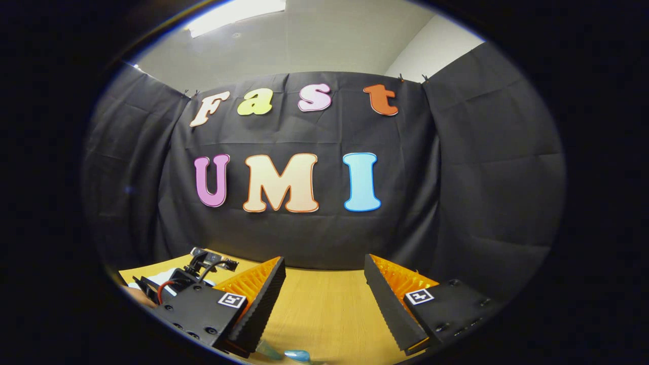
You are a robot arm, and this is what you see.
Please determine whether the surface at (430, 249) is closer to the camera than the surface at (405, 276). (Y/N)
N
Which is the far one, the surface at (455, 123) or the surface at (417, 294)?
The surface at (455, 123)
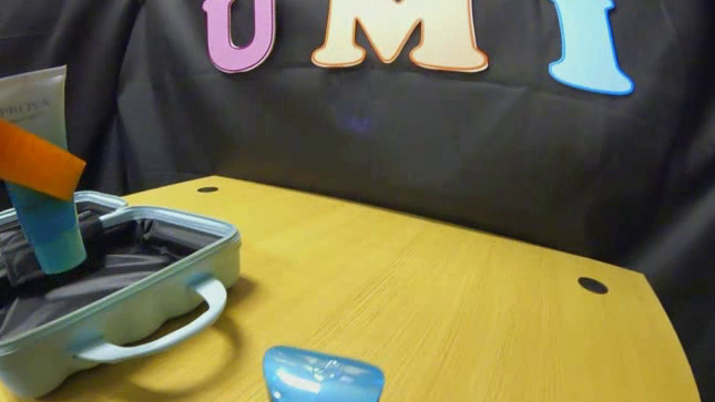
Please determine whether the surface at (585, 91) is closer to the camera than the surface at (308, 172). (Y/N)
Y
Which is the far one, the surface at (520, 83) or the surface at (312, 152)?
The surface at (312, 152)
